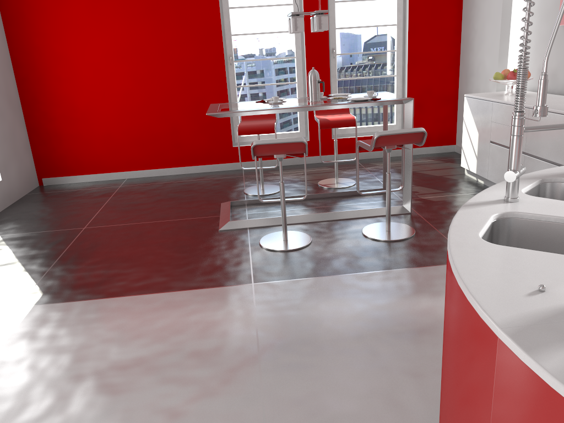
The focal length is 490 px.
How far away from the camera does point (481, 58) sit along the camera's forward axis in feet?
18.7

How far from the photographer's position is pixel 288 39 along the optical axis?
6.10m

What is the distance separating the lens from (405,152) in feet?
13.8

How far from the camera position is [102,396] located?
222 cm

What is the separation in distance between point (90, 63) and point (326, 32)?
113 inches

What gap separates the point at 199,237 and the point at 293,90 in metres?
2.95

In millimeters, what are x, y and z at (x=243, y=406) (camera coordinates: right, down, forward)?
(-167, 835, 2096)

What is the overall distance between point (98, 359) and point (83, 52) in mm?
4475

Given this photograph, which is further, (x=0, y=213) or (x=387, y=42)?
(x=387, y=42)

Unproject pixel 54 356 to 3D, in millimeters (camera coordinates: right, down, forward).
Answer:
(-1182, 755, 2541)

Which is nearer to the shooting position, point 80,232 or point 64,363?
point 64,363

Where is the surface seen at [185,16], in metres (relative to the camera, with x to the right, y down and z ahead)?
(-1.14, -2.32, 5.79)

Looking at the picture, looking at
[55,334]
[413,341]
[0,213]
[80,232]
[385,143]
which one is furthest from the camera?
[0,213]

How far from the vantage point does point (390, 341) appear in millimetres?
2484

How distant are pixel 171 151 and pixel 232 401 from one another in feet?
15.1

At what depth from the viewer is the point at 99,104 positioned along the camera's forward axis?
600 cm

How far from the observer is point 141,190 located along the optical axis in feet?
18.6

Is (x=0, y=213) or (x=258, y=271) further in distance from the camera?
(x=0, y=213)

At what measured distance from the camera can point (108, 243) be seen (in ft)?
13.4

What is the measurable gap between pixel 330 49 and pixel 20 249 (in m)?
4.21

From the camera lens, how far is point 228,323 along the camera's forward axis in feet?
9.01

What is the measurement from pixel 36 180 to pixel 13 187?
2.06 ft

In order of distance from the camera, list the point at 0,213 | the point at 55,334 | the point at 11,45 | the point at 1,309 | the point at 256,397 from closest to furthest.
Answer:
the point at 256,397 < the point at 55,334 < the point at 1,309 < the point at 0,213 < the point at 11,45
